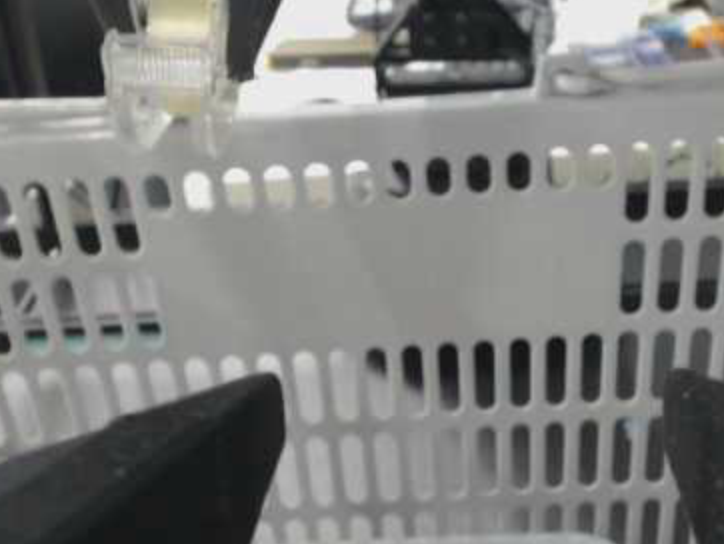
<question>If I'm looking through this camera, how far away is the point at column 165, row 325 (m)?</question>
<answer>0.483m</answer>
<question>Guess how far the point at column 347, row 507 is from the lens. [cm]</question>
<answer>50.6cm</answer>
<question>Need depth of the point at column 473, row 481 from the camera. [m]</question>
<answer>0.499m</answer>
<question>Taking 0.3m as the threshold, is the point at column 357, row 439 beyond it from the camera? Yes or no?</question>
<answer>Yes</answer>
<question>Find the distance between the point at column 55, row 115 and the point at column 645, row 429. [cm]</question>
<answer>24.6cm</answer>
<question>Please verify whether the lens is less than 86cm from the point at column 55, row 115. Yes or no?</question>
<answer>Yes</answer>
